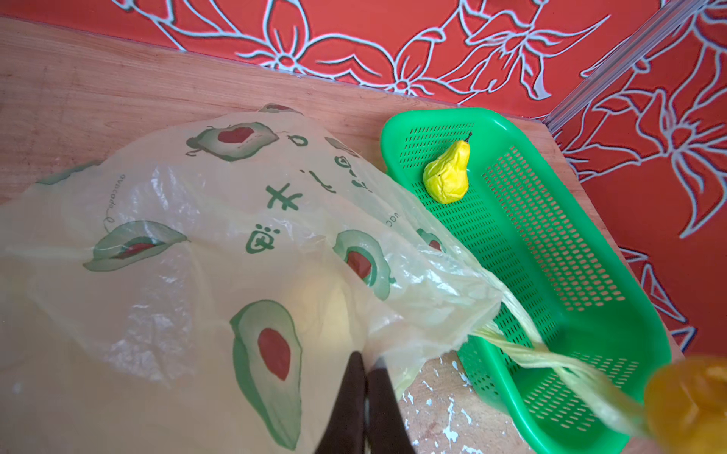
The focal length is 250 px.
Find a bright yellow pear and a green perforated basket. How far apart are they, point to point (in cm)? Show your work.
Bright yellow pear: at (445, 172), depth: about 37.1 cm
Green perforated basket: at (518, 220), depth: about 41.8 cm
Gap in the image plane: about 15.0 cm
Depth gap = 41.8 - 37.1 = 4.7 cm
Distance = sqrt(gap in the image plane^2 + depth gap^2) = sqrt(15.0^2 + 4.7^2) = 15.7 cm
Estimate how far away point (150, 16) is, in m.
0.363
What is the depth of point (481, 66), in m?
0.521
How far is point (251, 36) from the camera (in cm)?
40.6
